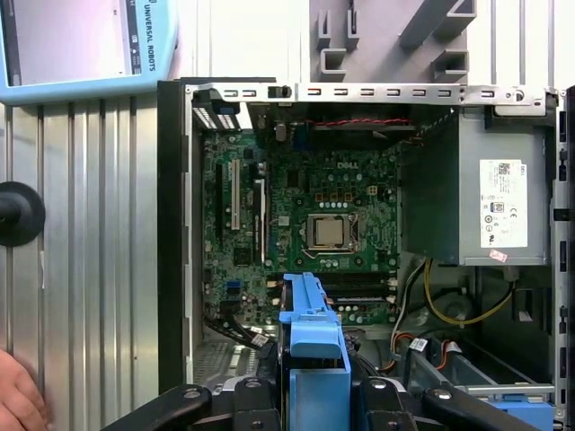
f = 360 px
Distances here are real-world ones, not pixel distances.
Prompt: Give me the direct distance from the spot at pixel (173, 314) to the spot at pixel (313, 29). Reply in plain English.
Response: Just about 388 mm.

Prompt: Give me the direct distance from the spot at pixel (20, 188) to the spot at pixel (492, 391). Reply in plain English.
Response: Just about 571 mm.

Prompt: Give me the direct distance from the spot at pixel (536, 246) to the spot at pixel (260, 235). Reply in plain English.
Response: Just about 257 mm.

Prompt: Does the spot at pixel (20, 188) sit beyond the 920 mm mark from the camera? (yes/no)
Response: No.

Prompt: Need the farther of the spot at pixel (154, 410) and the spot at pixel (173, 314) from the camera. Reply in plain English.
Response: The spot at pixel (173, 314) is further away.

